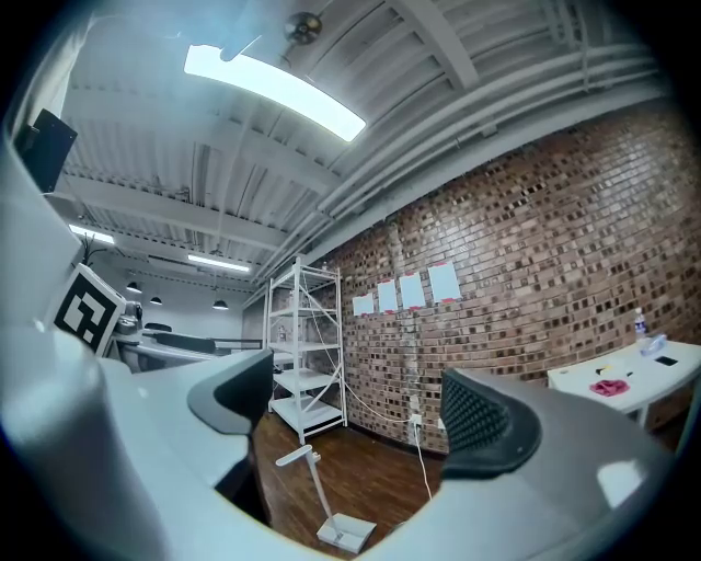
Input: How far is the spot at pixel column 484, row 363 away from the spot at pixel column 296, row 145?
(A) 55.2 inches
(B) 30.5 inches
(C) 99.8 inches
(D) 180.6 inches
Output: C
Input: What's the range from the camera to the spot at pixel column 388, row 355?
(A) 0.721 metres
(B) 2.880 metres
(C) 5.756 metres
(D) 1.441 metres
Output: D
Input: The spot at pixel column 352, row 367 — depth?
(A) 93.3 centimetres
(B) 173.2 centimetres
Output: B
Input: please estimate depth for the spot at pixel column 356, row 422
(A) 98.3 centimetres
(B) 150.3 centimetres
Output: B
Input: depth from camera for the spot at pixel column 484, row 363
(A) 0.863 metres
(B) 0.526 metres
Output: A
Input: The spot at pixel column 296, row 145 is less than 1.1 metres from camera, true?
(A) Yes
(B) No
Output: B
